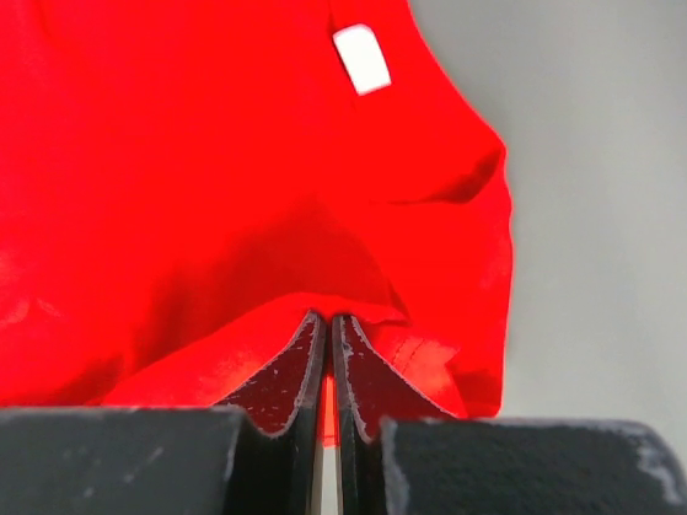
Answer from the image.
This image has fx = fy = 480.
Q1. What is the distance between the camera and the white neck label at (361,59) in cm?
A1. Roughly 20.4 centimetres.

Q2. What is the distance between the camera and the cloth at (171,183) in cm?
A2. Roughly 22.7 centimetres.

Q3. What is the distance between the camera and the spot at (638,395) in cm?
A3. Roughly 28.6 centimetres.

Q4. What is the distance between the camera and the spot at (284,112) in cm?
A4. Roughly 21.6 centimetres.

Q5. What is the distance between the camera and the spot at (424,37) in cm?
A5. Roughly 21.2 centimetres.

